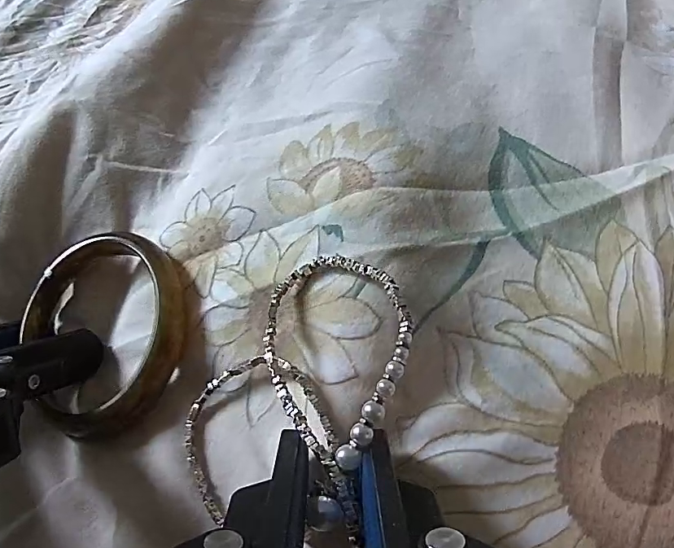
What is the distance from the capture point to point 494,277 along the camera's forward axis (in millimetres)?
141

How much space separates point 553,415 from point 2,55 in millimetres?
404

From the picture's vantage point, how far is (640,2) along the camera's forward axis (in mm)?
205

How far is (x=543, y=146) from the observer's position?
16.5 cm

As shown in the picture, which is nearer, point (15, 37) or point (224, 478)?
point (224, 478)

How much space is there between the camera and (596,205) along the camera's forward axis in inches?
5.84

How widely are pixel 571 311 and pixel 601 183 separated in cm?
5.2

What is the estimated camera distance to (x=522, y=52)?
0.194 metres

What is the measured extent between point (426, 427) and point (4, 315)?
0.550ft

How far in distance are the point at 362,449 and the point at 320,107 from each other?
13.3cm

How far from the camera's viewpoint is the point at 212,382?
0.479 feet

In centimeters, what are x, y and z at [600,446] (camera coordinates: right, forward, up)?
(6.9, 11.3, -4.4)

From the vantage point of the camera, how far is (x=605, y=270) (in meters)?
0.137

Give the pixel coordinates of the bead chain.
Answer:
[345, 271]

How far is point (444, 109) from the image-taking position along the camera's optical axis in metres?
0.179

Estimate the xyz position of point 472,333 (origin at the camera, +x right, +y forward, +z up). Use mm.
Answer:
(37, 132, -16)

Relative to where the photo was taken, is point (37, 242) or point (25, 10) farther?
point (25, 10)

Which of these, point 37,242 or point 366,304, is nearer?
point 366,304
